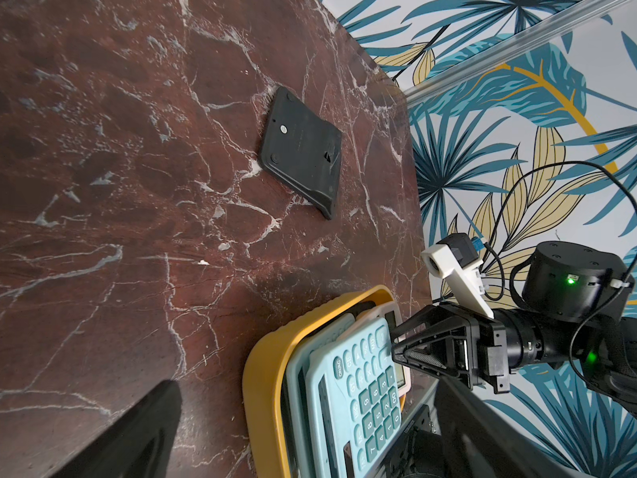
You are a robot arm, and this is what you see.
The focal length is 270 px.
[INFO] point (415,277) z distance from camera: 0.660 meters
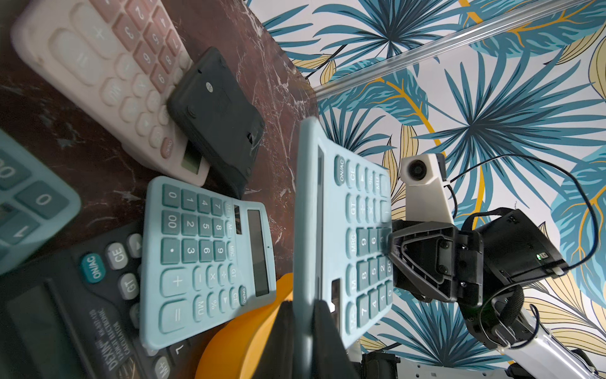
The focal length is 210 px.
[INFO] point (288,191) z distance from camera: 0.450 meters
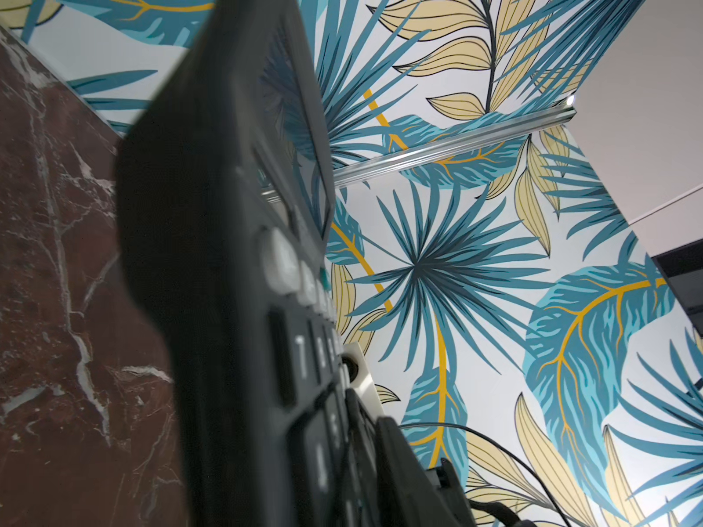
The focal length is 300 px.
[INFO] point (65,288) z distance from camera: 0.283 meters
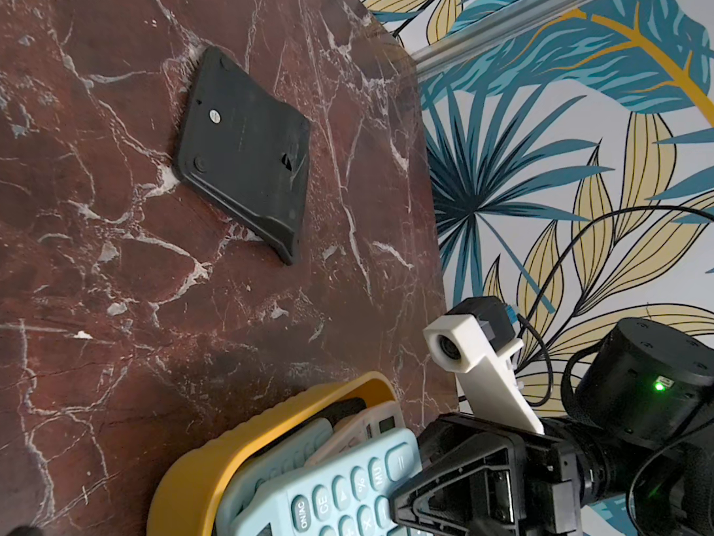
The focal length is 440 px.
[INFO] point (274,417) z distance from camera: 0.287 meters
